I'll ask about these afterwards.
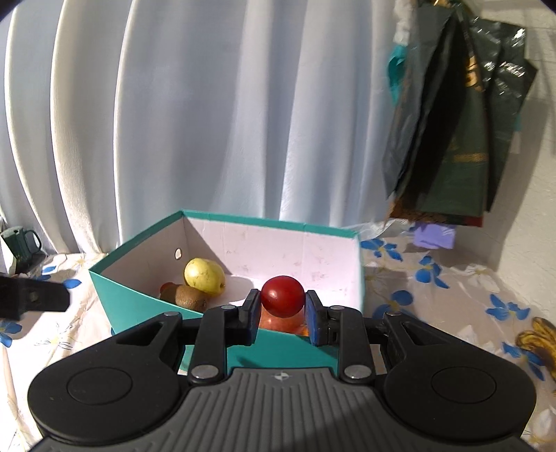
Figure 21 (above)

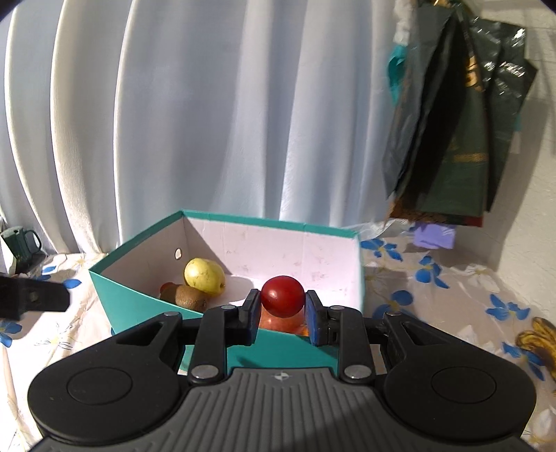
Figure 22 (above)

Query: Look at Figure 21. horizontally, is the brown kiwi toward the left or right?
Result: Left
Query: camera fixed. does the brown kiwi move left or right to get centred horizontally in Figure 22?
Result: Right
